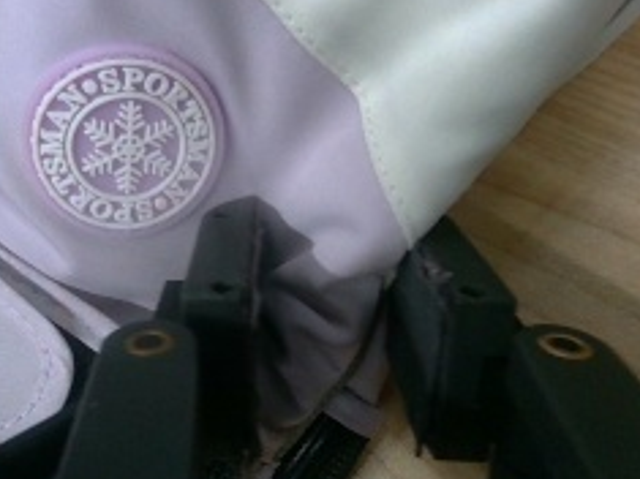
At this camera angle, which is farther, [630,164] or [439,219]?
[630,164]

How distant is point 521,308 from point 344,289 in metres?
0.043

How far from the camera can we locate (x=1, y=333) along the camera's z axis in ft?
0.275

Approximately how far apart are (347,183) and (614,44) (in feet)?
0.242

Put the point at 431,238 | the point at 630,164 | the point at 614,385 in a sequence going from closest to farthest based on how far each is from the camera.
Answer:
the point at 614,385, the point at 431,238, the point at 630,164

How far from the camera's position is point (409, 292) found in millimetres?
86

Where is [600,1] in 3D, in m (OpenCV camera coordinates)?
(0.034, -0.029, 0.074)

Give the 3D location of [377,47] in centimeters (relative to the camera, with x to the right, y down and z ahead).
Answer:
(0.7, -2.5, 7.7)

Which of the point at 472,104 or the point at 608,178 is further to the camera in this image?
the point at 608,178

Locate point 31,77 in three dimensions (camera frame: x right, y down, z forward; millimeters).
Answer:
(-39, -22, 76)

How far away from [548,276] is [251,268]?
65 millimetres

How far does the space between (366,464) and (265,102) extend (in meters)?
0.074

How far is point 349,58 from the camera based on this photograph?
78mm

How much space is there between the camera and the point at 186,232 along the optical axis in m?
0.088

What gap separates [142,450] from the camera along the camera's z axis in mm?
51

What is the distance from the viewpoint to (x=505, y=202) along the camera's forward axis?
0.121m

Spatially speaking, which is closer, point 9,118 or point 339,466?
point 9,118

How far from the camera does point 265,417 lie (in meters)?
0.092

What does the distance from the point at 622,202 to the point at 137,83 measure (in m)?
0.089

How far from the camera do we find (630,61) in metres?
0.120

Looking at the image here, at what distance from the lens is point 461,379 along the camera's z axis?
0.253ft

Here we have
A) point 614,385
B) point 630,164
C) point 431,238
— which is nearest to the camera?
point 614,385

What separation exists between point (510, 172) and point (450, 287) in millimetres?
54
